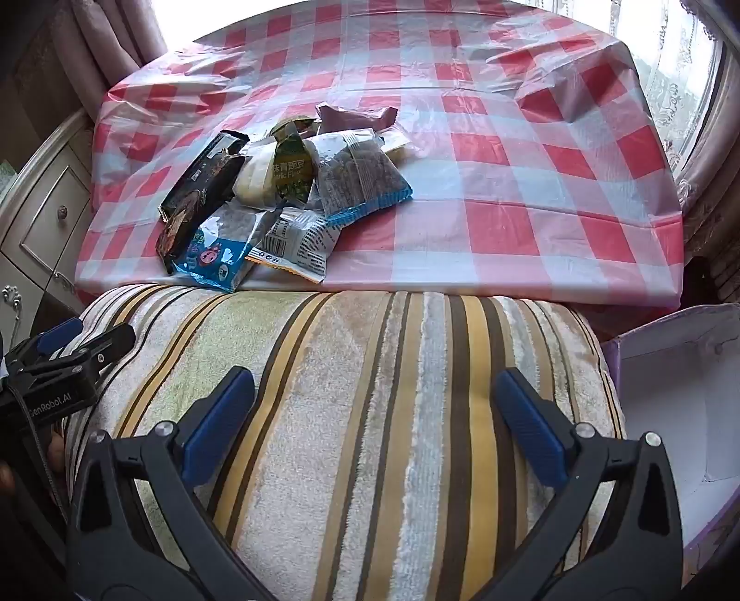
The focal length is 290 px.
In this image, the depth of the point at 484,347 is roughly 4.6 inches.
The camera's distance to the point at 599,260 comes out to 7.1 inches.
Between the brownish-purple packet at 355,115 and the point at 477,78, the distance is 10.3 inches.
A straight line from the point at 484,347 to the point at 283,137 would be 8.3 inches long.
